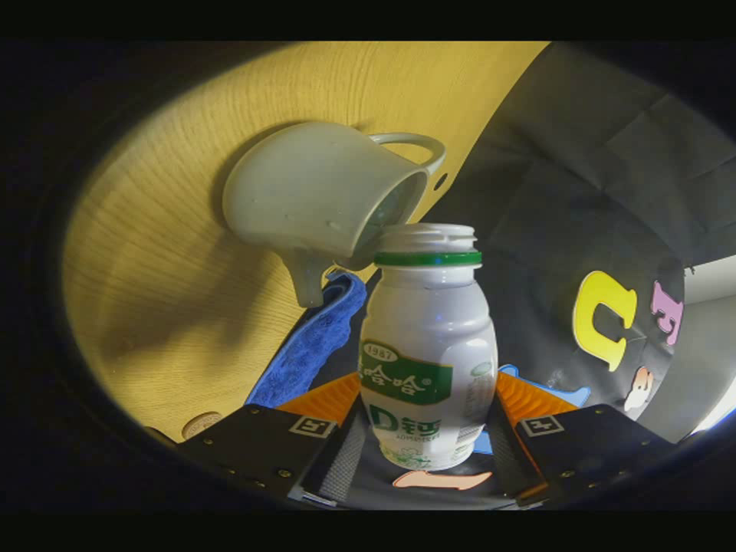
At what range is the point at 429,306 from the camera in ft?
0.250

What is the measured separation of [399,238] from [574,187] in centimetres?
69.3

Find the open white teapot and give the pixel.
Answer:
(311, 192)

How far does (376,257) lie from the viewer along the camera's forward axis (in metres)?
0.089

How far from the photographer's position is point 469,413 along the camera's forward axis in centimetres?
7.8

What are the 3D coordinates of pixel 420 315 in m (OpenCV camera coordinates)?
(0.018, 0.015, 0.076)

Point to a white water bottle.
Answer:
[426, 337]

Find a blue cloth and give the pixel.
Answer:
(311, 345)

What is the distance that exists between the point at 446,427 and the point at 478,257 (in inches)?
3.35

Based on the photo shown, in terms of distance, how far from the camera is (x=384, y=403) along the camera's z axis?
8.5 centimetres

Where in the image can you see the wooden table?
(165, 307)

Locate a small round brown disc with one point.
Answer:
(202, 423)

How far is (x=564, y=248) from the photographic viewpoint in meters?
0.422

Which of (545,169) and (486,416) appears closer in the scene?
(486,416)

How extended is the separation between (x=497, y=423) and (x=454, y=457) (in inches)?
1.74

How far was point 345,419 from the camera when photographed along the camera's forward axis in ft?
0.262

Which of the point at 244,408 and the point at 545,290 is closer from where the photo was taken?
the point at 244,408

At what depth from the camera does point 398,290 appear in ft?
0.270

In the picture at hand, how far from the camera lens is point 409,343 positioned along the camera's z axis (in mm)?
75

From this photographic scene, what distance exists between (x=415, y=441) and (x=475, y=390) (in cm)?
4.3

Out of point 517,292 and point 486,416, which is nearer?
point 486,416

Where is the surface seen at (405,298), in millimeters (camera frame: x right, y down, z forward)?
(13, 9, 80)
